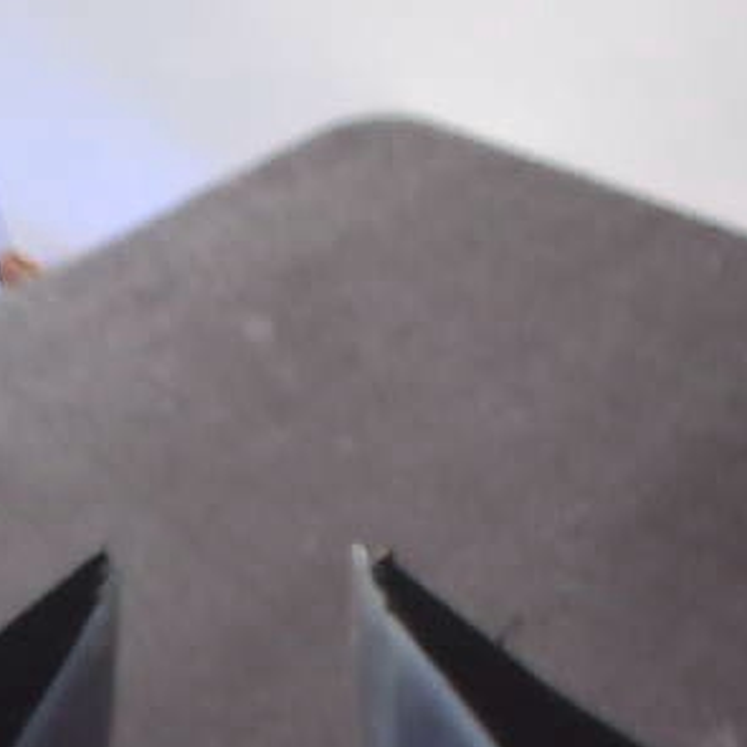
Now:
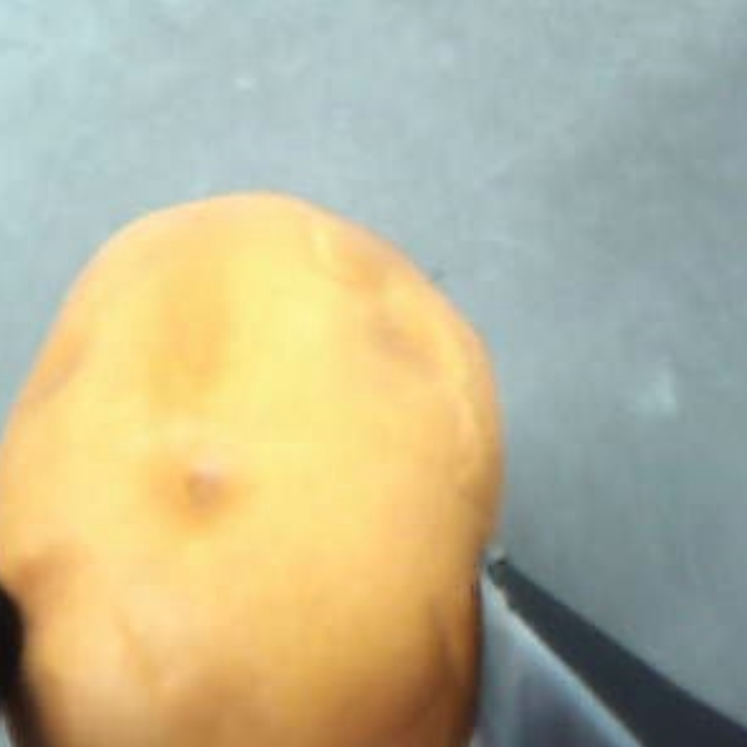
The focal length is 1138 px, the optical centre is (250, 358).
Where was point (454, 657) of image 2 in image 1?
moved
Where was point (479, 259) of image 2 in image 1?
[554, 608]
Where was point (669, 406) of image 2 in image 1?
out of view
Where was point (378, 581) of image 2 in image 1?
out of view
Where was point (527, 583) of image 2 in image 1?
on the gripper
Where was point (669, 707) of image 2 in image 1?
on the gripper
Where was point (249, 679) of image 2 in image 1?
out of view
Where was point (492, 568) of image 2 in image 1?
on the gripper
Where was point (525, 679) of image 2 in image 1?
on the gripper
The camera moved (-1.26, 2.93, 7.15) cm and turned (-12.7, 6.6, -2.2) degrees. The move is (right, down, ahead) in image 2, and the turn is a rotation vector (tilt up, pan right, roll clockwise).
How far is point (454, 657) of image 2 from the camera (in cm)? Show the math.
Match in image 1: it moved, so can't triangulate
Estimated depth ≈ 11.5 cm
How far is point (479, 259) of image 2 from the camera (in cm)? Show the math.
Match in image 1: (554, 608)
Lens distortion: small
Without the rotation = (554, 608) rotated by (12.7, -6.6, 2.2) degrees = (407, 357)
Parallax in y = 357 - 259 = 98 px
Pixels from centre = 357 - 358 = -1 px
Depth = (focal length * move down - pixels from centre * move ahead) / parallax = (1138 * 2.93 - (-1) * 7.15) / 98 = (3334.34 - (-7.15)) / 98 = 3341.49 / 98 = 34.1 cm
